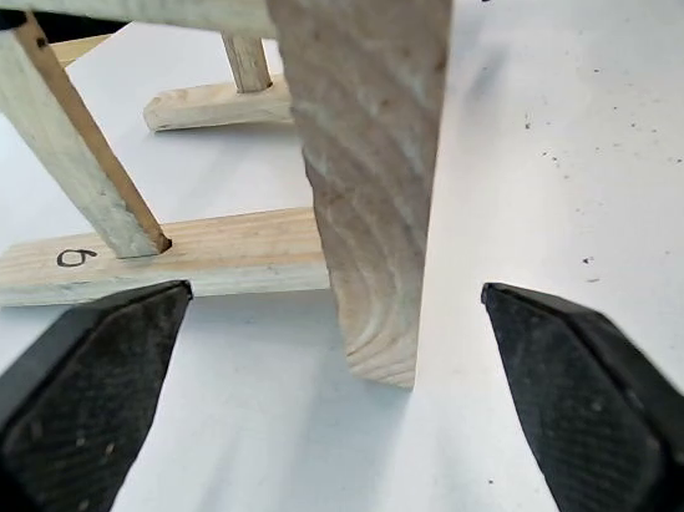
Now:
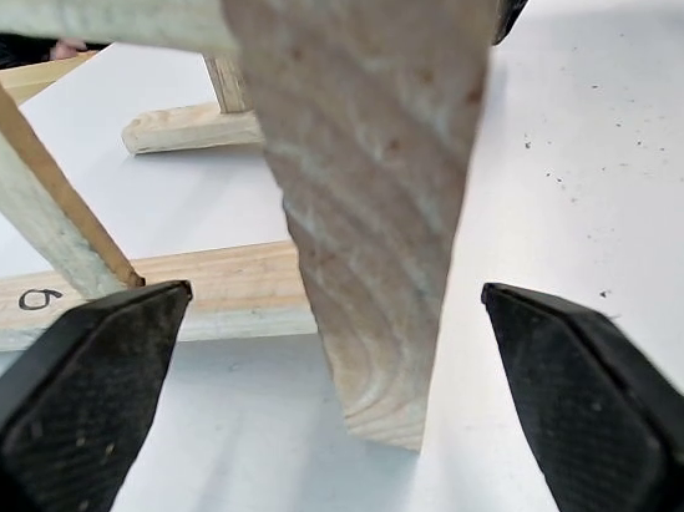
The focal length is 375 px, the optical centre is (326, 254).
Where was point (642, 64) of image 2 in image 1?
[644, 49]
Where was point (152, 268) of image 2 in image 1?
[178, 231]
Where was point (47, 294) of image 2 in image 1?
[83, 253]
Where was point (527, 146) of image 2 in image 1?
[527, 126]
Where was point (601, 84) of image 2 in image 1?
[602, 68]
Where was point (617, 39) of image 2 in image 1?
[622, 24]
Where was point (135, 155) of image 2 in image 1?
[155, 132]
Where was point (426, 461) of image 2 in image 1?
[417, 398]
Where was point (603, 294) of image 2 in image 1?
[586, 261]
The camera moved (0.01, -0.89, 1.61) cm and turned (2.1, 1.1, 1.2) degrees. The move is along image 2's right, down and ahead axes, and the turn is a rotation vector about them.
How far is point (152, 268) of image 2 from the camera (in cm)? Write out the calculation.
In image 1: (178, 231)
Lens distortion: small
With the camera's turn undone = (178, 231) rotated by (-2.1, -1.1, -1.2) degrees = (170, 248)
Shift in y = 248 - 268 = -20 px
Pixels from centre = 248 - 254 = -6 px
Depth = (focal length * move down - pixels from centre * move ahead) / shift = (375 * (-0.89) - (-6) * 1.61) / (-20) = (-333.75 - (-9.66)) / (-20) = -324.09 / (-20) = 16.2 cm
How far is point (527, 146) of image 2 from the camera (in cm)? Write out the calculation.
In image 1: (527, 126)
Lens distortion: small
With the camera's turn undone = (527, 126) rotated by (-2.1, -1.1, -1.2) degrees = (513, 138)
Shift in x = 513 - 527 = -14 px
Pixels from centre = 513 - 326 = 187 px
Depth = (focal length * move right - pixels from centre * move ahead) / shift = (375 * 0.01 - 187 * 1.61) / (-14) = (3.75 - 301.07) / (-14) = -297.32 / (-14) = 21.2 cm
